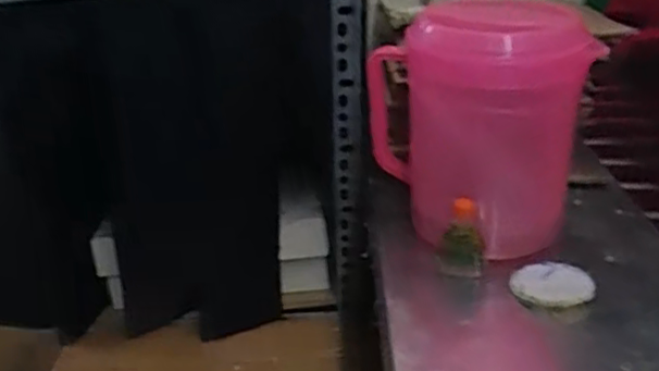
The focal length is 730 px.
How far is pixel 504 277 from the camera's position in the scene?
56.7 cm

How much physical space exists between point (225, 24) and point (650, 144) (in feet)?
1.857

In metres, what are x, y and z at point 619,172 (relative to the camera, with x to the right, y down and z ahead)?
(0.352, -0.016, 0.896)

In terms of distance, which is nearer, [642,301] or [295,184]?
[642,301]

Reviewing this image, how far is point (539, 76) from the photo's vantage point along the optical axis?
20.41 inches

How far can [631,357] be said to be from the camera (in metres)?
0.478

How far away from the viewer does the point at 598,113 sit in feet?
3.150

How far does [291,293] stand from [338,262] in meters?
0.086

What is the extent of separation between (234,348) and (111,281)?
17.9cm

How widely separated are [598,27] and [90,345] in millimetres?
653

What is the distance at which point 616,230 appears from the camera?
633 millimetres

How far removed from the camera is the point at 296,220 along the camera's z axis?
89.5cm

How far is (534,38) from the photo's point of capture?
519mm

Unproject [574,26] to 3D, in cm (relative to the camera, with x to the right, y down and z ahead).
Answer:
(17.6, -11.4, 52.9)

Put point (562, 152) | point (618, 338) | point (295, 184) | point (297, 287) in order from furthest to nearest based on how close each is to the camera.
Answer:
point (295, 184), point (297, 287), point (562, 152), point (618, 338)

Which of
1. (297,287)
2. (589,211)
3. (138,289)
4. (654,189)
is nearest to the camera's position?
(589,211)

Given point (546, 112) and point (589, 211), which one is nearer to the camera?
point (546, 112)

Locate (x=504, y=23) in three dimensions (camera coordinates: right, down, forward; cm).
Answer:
(12.3, -11.4, 51.9)

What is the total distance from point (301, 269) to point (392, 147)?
0.301 meters

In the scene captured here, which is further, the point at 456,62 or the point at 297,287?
the point at 297,287

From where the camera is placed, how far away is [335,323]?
2.918ft

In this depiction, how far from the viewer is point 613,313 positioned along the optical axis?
516 mm

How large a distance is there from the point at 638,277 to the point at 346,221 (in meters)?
0.377
